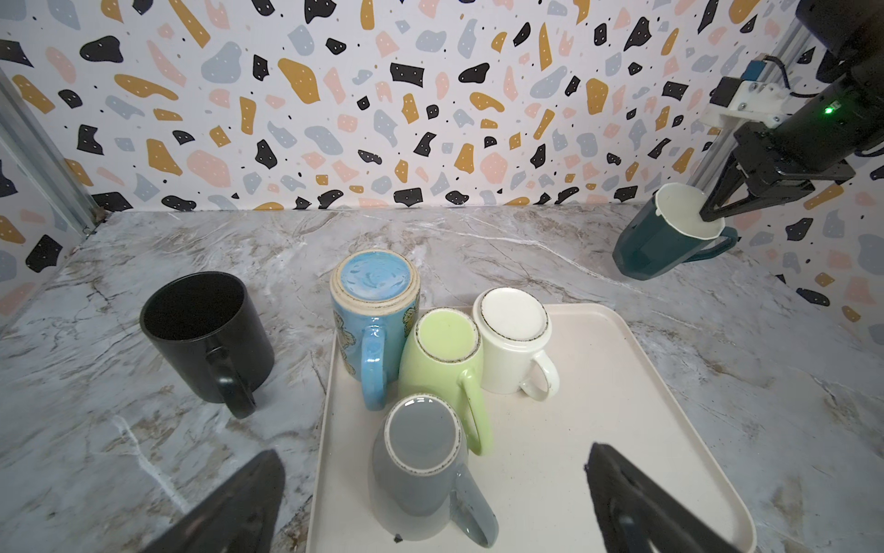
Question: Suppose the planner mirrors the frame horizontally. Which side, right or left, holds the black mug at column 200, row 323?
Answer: right

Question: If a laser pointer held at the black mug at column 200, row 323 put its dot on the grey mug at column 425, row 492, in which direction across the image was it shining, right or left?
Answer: right

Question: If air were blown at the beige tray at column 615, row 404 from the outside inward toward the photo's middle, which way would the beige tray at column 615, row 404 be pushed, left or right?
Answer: left

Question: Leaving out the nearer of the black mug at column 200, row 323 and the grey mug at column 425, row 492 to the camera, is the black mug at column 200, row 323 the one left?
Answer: yes

